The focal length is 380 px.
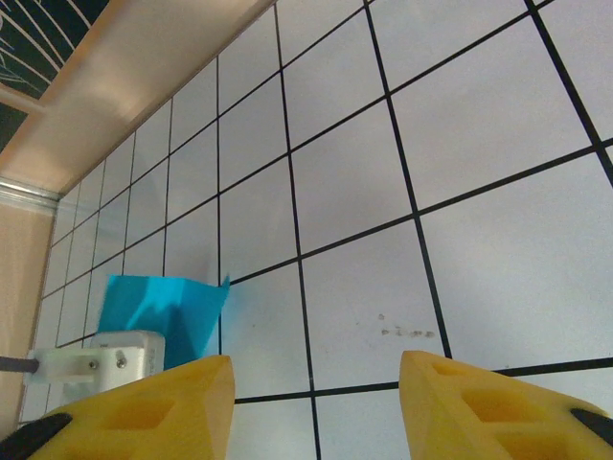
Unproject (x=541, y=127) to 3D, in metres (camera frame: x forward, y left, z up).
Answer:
(0.208, -0.131, 0.059)

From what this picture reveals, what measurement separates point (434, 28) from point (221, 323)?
0.961ft

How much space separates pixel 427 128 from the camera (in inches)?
10.02

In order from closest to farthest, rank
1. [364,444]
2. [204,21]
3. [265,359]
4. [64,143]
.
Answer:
1. [364,444]
2. [265,359]
3. [204,21]
4. [64,143]

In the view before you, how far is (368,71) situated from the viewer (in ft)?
0.989

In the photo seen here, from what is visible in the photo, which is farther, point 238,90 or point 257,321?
point 238,90

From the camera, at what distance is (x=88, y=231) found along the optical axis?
610mm

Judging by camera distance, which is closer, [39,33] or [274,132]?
[274,132]

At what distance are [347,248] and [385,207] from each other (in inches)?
1.57

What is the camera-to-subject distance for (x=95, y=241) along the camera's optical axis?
580mm

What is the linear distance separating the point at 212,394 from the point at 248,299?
25.2 centimetres

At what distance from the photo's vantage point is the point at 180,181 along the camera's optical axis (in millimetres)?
452

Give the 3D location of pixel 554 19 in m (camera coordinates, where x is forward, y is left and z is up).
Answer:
(0.218, -0.144, 0.125)

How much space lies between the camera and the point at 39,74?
1.711ft

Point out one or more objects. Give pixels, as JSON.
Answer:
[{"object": "paper", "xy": [163, 309]}]

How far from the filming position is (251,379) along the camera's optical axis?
30.1 centimetres

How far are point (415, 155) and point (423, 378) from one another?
20.5 centimetres

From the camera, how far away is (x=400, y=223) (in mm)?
250
